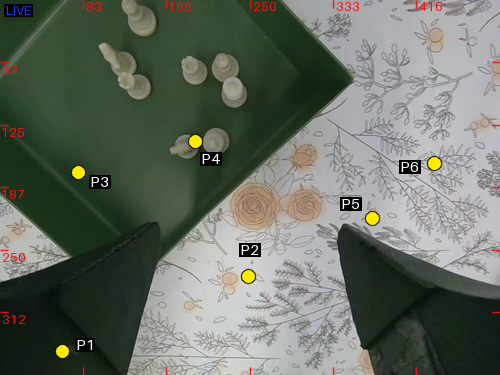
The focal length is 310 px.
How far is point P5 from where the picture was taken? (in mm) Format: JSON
{"estimate_mm": 251}

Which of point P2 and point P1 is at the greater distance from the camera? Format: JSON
{"estimate": "point P2"}

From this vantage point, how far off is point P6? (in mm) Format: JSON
{"estimate_mm": 245}

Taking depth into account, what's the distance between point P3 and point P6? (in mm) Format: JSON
{"estimate_mm": 284}

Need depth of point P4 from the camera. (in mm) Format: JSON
{"estimate_mm": 227}

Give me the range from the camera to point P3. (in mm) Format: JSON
{"estimate_mm": 236}

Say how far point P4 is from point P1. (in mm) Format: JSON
{"estimate_mm": 171}

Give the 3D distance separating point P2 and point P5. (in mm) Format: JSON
{"estimate_mm": 114}

